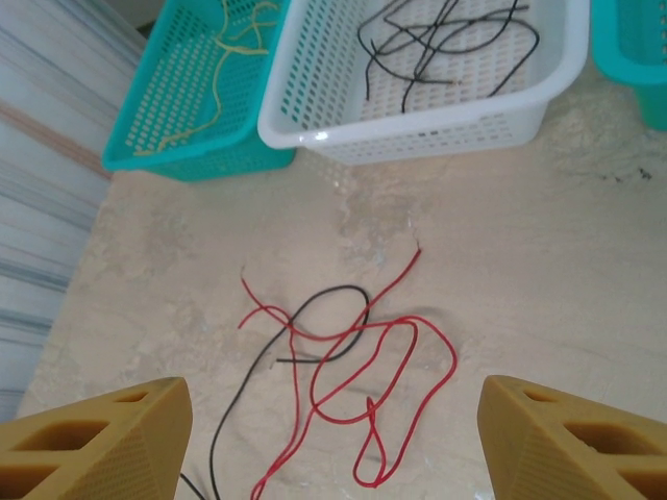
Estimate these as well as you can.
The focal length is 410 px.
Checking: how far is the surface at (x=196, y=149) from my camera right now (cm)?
42.3 centimetres
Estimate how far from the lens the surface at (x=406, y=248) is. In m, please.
0.379 metres
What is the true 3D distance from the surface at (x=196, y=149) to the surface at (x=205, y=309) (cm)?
18.3 centimetres
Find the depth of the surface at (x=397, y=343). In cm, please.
35.0 centimetres
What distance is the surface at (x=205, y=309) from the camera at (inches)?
18.9 inches
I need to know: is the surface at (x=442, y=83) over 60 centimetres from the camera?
No
